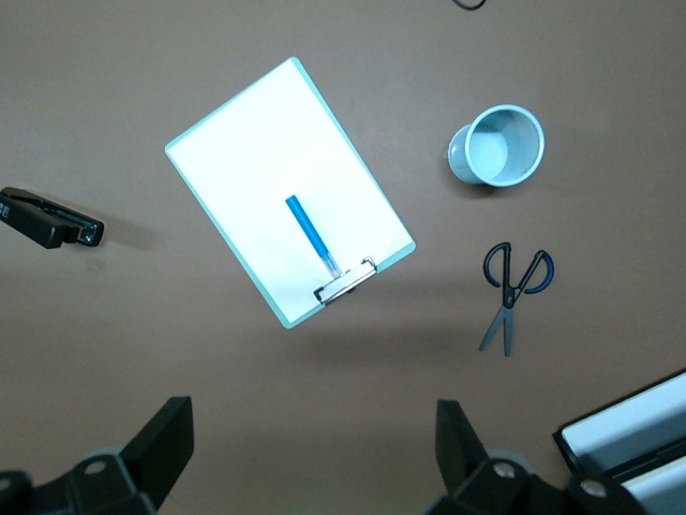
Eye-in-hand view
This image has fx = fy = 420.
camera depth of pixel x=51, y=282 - 60 cm
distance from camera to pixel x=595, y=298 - 58 cm
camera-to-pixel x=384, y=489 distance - 63 cm
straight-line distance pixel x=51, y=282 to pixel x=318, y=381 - 42 cm
